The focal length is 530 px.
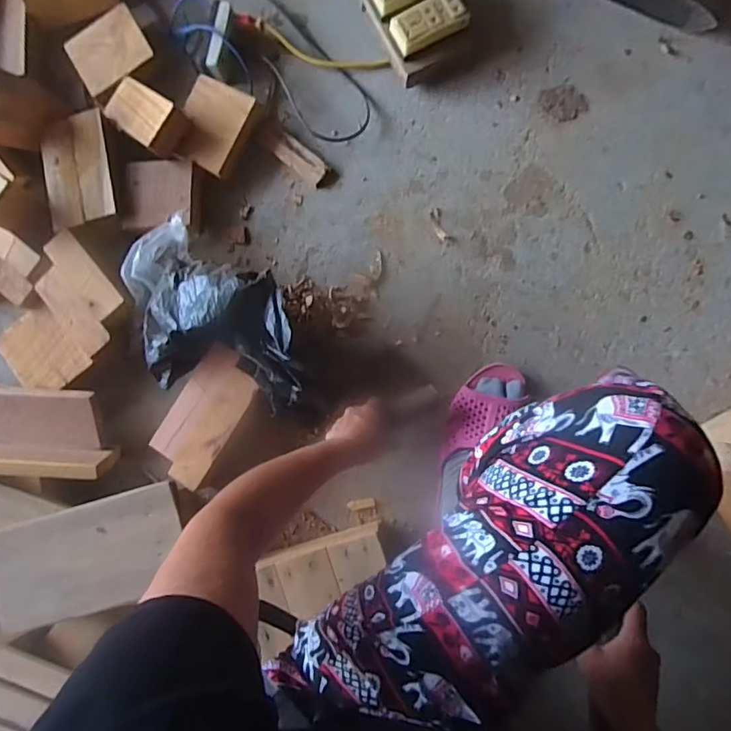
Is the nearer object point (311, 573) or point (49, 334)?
point (311, 573)

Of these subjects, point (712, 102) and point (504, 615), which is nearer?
point (504, 615)

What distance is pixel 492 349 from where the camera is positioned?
765 millimetres

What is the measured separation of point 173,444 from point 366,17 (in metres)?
0.693

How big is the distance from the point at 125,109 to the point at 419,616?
0.824 meters

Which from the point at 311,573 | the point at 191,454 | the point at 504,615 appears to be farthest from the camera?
the point at 191,454

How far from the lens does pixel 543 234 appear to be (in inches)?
30.88

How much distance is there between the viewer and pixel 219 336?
28.22 inches

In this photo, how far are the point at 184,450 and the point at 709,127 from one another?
86.6 cm

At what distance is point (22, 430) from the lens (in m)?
0.744

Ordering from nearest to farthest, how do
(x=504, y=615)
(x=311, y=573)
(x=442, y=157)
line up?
(x=504, y=615)
(x=311, y=573)
(x=442, y=157)

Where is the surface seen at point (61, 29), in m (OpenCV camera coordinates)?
(-0.492, -0.541, 0.850)

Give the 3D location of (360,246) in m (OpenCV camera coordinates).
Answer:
(-0.011, -0.176, 0.803)

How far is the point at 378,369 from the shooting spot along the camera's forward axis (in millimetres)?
771

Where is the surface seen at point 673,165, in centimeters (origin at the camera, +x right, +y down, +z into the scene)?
(42.8, -27.6, 78.9)

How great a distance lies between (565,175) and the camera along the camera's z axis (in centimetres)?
79.5

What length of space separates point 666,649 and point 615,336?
42.6 cm

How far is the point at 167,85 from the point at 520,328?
2.095 ft

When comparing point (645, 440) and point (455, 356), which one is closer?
point (645, 440)

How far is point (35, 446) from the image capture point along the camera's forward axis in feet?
2.462

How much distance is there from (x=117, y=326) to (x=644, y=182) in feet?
2.562

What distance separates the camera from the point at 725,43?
812 millimetres

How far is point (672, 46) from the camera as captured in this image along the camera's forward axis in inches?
31.84
